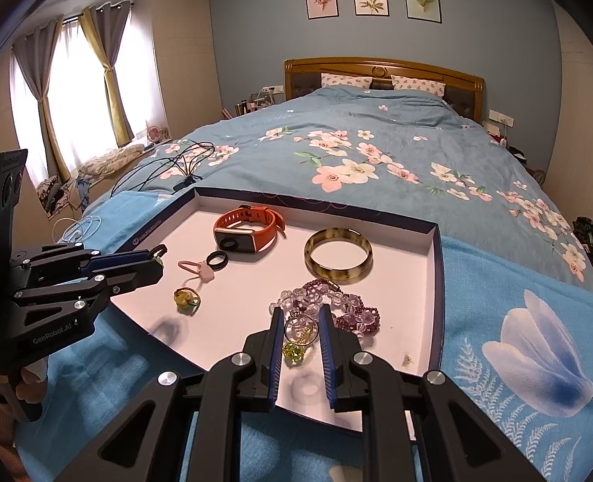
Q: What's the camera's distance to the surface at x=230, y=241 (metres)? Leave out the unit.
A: 0.226
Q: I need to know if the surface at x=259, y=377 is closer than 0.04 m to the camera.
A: no
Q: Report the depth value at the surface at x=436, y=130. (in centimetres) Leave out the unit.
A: 94.2
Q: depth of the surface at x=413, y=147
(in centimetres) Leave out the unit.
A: 74.4
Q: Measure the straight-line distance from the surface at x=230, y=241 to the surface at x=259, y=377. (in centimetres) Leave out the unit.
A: 16.9
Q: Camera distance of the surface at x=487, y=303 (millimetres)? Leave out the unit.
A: 154
